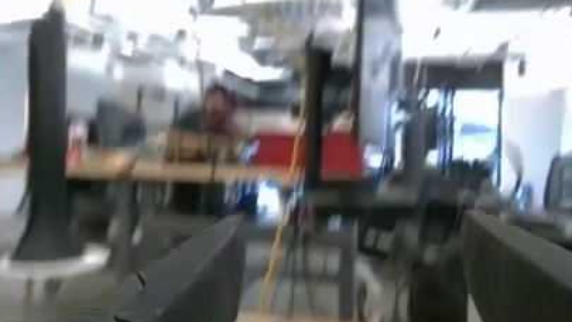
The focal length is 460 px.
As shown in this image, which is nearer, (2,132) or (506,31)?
(506,31)

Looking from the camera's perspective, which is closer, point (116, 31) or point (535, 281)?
point (535, 281)

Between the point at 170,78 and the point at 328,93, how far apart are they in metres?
3.88

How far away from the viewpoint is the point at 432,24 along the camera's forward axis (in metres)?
4.30

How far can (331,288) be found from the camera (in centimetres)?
234.9

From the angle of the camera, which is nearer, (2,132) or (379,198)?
(379,198)

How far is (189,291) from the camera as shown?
68 mm

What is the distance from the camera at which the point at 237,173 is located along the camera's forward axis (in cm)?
235.2

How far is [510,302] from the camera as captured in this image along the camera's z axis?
7.7 centimetres

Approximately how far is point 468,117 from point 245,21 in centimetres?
234.0

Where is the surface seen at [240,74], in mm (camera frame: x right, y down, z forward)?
(-441, -857, 4538)

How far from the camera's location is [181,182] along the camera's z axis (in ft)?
9.21

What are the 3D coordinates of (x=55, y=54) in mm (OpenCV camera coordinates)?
(-900, -418, 1824)

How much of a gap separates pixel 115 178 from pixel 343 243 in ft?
4.38

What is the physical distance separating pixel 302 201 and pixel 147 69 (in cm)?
401.0

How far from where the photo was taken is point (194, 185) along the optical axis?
9.219ft

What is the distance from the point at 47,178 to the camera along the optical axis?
180.6 centimetres

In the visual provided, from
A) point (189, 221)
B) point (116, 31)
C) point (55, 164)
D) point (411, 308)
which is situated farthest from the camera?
point (116, 31)

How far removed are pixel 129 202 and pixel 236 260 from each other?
8.849 ft

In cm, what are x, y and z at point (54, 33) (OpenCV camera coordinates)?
(-90.4, -50.0, 182.0)

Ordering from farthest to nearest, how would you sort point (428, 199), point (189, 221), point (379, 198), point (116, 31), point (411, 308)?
point (116, 31), point (189, 221), point (379, 198), point (411, 308), point (428, 199)

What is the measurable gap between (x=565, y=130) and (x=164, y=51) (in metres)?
4.10

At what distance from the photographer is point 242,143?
2.47 m
